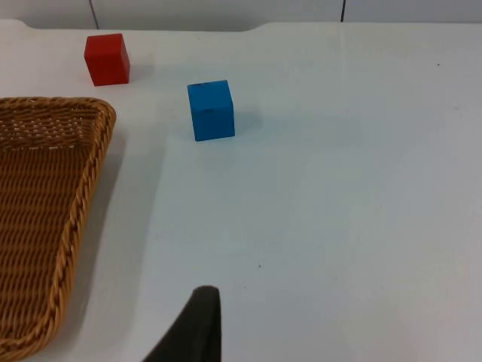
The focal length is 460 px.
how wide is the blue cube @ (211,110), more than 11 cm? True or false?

false

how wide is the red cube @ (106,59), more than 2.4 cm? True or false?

true

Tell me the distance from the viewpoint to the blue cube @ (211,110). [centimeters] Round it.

53

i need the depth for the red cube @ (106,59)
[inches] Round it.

24

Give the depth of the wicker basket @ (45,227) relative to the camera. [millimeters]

472

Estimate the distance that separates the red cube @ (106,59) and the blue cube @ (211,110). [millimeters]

189

